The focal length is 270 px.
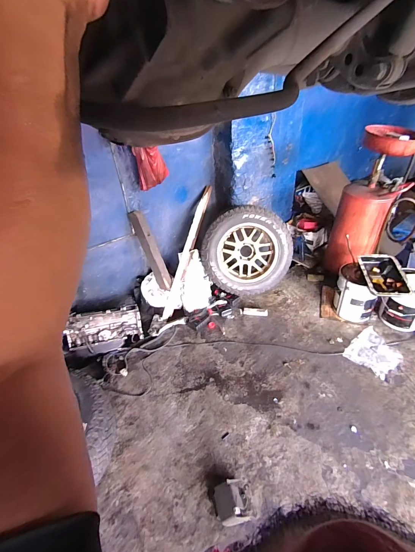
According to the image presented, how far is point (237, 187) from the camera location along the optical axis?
217.0 centimetres

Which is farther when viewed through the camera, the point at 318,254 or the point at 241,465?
the point at 318,254

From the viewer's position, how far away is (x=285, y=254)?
6.944 feet

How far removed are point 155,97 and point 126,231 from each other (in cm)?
186.6

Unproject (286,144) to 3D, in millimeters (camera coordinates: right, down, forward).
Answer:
(694, -1148, 2337)

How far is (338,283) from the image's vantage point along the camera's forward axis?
6.361 feet

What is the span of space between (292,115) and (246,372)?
6.925ft

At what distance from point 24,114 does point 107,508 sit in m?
1.605

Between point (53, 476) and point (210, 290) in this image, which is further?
point (210, 290)

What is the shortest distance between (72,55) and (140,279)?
7.051 feet

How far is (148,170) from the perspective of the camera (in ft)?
6.111

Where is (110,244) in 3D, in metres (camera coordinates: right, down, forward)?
(-0.757, -0.251, 2.097)

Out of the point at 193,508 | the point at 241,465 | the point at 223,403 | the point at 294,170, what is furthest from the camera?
the point at 294,170

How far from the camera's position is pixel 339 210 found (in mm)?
2096

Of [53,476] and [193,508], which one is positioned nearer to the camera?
[53,476]

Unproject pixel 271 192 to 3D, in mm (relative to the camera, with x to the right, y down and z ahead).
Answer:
(578, -752, 2405)

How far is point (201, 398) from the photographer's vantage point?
1608 mm

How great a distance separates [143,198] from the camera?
207.5cm

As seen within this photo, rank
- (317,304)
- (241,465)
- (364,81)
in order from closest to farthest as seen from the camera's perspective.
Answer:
1. (364,81)
2. (241,465)
3. (317,304)

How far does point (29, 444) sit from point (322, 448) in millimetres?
1559

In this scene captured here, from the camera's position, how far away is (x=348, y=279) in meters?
1.875

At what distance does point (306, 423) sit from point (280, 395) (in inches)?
7.72

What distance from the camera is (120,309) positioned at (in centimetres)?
200.5
